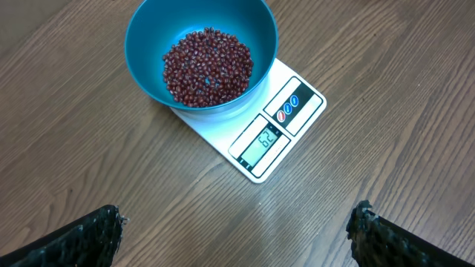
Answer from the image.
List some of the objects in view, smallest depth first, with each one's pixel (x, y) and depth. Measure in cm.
- blue bowl: [156, 25], 29.6 cm
- white digital kitchen scale: [254, 134], 31.5 cm

